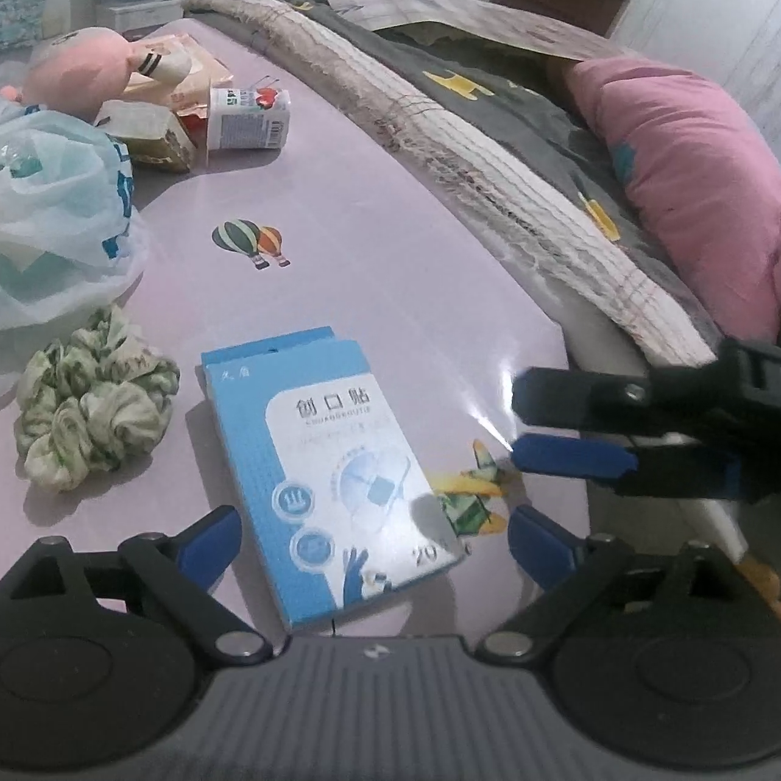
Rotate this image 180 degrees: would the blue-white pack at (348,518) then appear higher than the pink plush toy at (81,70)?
yes
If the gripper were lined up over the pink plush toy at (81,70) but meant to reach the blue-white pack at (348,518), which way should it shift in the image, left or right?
right
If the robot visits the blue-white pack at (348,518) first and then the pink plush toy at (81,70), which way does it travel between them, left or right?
left
